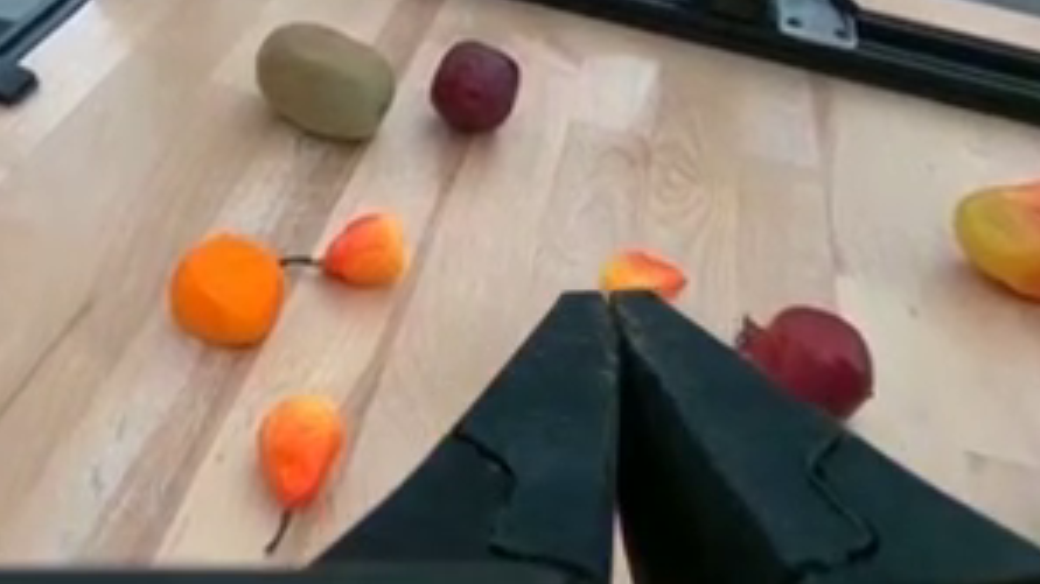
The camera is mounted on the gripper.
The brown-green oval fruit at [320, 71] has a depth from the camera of 547mm.
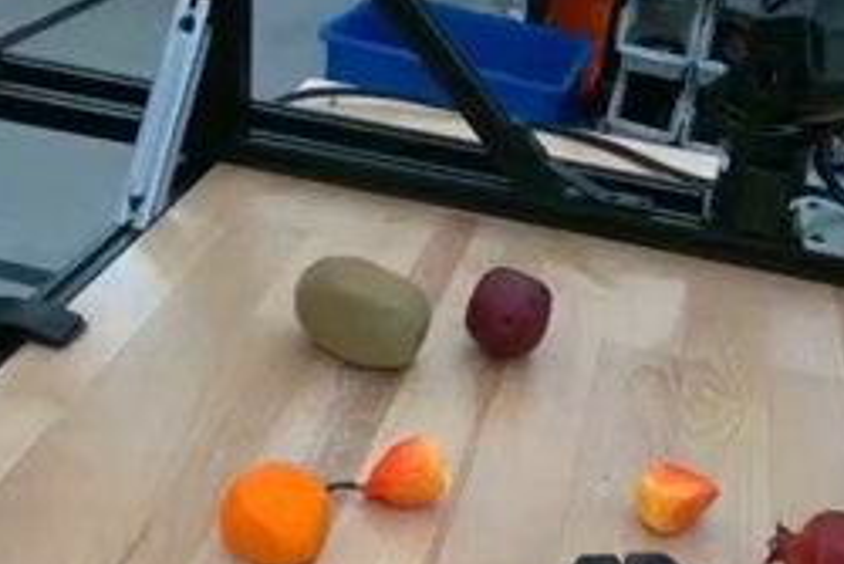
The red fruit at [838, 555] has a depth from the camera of 436mm.
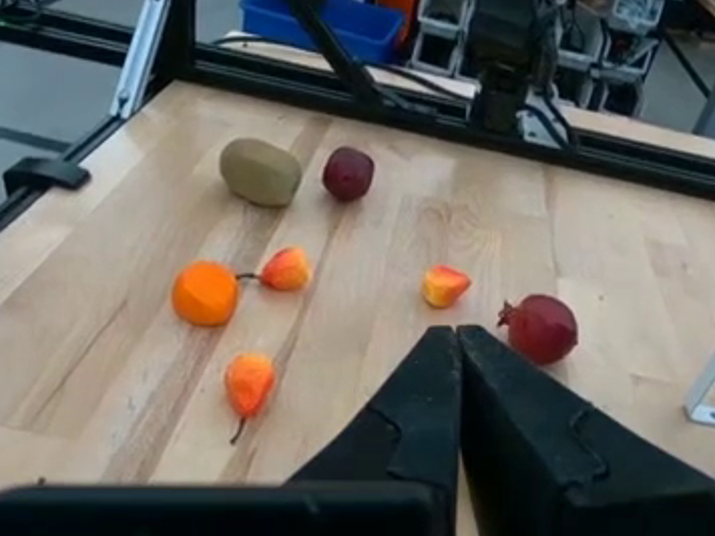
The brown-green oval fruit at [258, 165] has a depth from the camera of 536mm.
